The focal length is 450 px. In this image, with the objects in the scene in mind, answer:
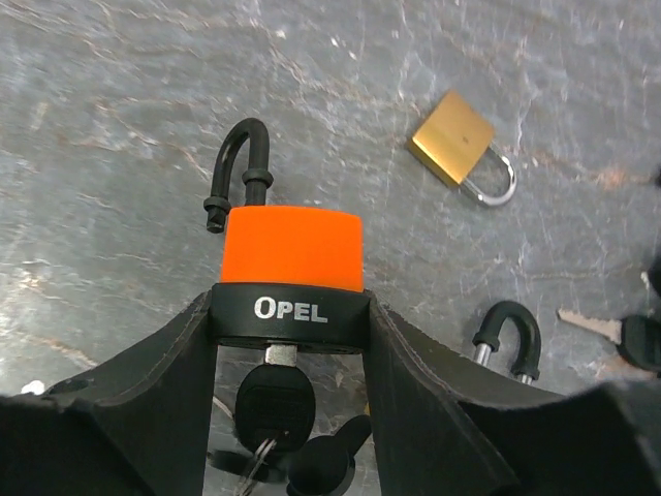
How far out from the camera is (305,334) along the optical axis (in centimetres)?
12.1

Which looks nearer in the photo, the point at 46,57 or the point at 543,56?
the point at 46,57

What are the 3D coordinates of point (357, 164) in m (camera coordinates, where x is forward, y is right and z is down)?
(0.204, 0.012, -0.038)

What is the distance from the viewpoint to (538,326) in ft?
0.72

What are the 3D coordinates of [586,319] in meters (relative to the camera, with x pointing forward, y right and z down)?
(0.227, 0.124, 0.035)

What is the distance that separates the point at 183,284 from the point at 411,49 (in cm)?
16.2

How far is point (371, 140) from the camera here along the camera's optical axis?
0.21 m

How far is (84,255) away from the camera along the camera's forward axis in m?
0.16

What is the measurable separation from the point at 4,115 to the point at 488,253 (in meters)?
0.21

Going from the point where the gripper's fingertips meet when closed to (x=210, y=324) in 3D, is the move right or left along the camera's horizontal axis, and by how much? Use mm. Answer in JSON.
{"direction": "left", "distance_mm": 20}

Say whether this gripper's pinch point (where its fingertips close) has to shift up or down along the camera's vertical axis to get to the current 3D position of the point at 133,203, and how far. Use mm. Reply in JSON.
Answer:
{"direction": "up", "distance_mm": 35}

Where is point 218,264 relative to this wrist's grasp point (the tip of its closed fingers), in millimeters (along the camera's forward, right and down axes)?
(25, -31, -11)

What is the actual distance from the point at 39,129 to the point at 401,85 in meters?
0.16

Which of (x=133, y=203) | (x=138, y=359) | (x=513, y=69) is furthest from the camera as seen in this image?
(x=513, y=69)

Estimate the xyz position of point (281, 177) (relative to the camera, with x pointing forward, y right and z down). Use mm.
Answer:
(191, -21, -30)

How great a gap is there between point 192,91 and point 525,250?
17.2cm

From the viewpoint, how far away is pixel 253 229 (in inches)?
5.23

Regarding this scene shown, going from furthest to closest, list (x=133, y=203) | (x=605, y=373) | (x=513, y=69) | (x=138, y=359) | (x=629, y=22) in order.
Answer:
(x=629, y=22), (x=513, y=69), (x=605, y=373), (x=133, y=203), (x=138, y=359)

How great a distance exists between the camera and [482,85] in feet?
0.78

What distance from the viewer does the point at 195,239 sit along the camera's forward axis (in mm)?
173

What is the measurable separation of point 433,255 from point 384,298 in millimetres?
32

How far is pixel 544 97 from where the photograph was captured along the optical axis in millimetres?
251

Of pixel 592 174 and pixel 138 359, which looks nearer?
pixel 138 359

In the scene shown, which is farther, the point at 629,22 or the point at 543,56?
the point at 629,22

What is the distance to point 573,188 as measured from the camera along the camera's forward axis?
244 mm

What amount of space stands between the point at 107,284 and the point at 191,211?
4.2 centimetres

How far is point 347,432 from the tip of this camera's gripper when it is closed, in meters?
0.05
